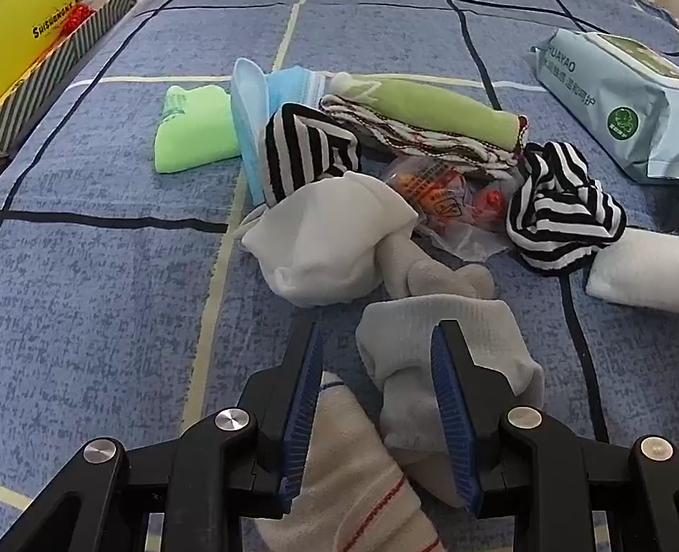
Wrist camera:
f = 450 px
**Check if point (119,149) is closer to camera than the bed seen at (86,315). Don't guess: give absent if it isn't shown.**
no

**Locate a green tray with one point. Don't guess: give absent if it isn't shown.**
absent

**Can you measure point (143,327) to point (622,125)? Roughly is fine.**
311 millimetres

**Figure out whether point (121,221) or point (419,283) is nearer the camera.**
point (419,283)

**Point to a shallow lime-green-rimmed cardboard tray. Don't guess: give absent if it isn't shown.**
absent

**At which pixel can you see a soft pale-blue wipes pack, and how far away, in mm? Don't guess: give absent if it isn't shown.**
(630,97), 235 millimetres

